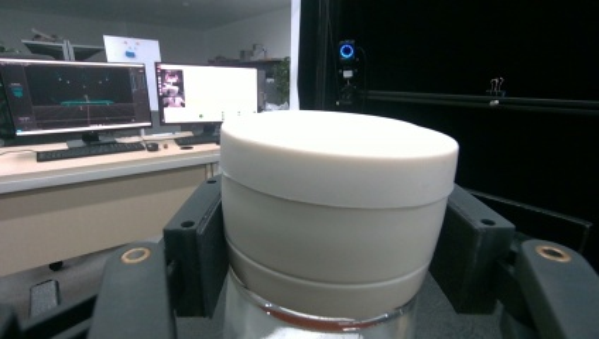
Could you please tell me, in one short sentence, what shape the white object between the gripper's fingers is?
It is round, like a short cylinder.
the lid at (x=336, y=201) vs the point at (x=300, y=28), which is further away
the point at (x=300, y=28)
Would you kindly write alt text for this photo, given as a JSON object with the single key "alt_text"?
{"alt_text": "A white-topped container between two dark gripper fingers, with a desk and two lit computer screens in the background at left."}
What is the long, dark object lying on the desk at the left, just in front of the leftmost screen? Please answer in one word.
Keyboard
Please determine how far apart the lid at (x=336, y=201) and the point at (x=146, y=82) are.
approximately 1.75m
